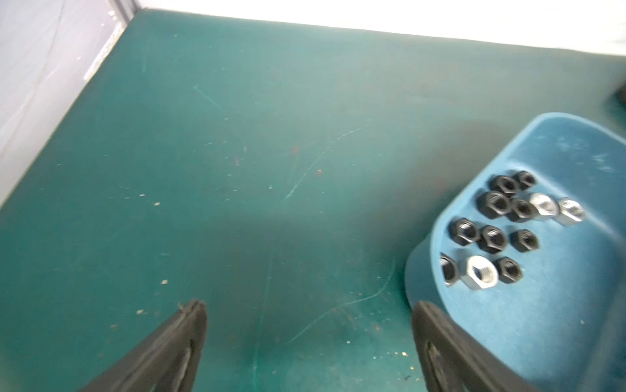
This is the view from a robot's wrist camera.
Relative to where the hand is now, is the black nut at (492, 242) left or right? Right
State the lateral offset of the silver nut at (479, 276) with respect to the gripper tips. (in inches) 5.4 inches right
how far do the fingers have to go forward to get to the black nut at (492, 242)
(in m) Roughly 0.087 metres
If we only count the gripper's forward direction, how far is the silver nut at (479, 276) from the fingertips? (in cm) Roughly 6.6 centimetres
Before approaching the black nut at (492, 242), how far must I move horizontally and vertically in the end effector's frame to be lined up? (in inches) 6.2 inches right and 1.4 inches down
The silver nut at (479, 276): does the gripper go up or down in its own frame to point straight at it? Down
